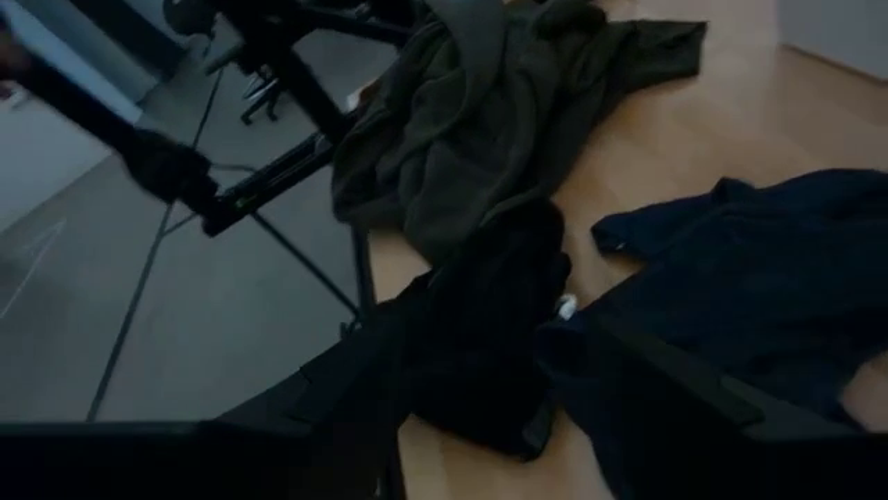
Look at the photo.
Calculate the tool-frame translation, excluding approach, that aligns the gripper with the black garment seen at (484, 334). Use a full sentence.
To center the black garment seen at (484, 334) on the tool axis, the gripper moves 1.5 cm right and 10.7 cm down.
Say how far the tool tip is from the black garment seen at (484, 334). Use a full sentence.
The separation between the fingertips and the black garment seen at (484, 334) measures 20.9 cm.
